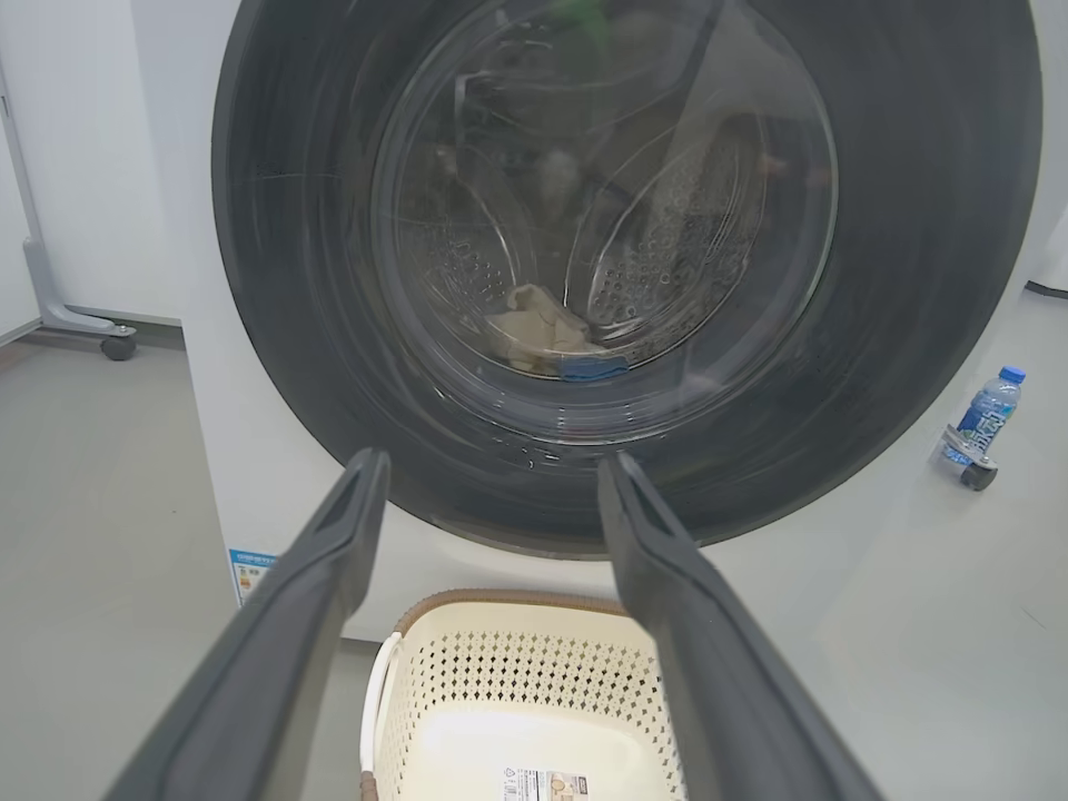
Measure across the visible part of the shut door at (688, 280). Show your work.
Real span: about 47.0 cm
Edge pixels: (227, 280), (1007, 280)
Span in the image = 1007 - 227 = 780 px
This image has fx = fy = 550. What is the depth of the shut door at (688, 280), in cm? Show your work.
Depth = focal length * real span / span in the image = 550 * 47.0 / 780 = 33.1 cm
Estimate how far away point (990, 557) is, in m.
0.83
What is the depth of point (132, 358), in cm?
111.5
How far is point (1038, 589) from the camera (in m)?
0.78
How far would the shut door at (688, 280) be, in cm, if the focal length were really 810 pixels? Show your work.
Depth = focal length * real span / span in the image = 810 * 47.0 / 780 = 48.8 cm
